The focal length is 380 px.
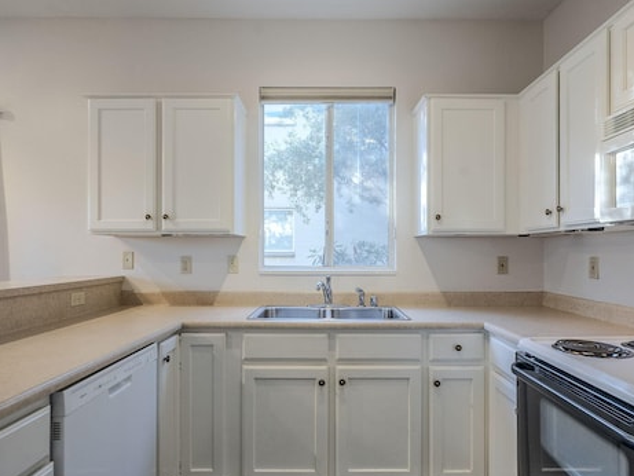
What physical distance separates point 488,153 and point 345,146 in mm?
922

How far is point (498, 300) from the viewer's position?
2.46 metres

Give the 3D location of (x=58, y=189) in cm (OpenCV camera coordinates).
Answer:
(-173, -32, 266)

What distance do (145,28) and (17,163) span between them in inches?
49.2

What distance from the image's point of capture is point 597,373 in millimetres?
1070

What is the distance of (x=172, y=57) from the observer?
2.64 m

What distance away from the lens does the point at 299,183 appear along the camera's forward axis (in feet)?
8.70

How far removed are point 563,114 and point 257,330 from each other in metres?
1.79

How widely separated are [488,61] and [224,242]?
2.14 m

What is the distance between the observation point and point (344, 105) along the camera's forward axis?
2640 millimetres

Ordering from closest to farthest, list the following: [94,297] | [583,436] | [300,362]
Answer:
[583,436] → [300,362] → [94,297]

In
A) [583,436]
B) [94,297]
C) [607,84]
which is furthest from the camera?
[94,297]

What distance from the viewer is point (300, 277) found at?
254 cm

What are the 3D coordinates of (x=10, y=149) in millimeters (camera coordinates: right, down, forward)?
(-2053, -592, 2673)

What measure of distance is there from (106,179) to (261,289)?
112cm

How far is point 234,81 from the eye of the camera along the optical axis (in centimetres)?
262

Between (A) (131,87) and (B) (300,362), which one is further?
(A) (131,87)

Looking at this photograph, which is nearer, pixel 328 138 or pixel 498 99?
pixel 498 99

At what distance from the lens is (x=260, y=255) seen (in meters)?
2.58

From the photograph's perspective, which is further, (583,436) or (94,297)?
(94,297)

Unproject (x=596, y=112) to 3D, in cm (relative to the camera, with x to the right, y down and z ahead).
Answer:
(112, -50, 152)

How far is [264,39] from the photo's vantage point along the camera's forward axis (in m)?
2.61

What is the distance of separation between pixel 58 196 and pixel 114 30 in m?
1.17
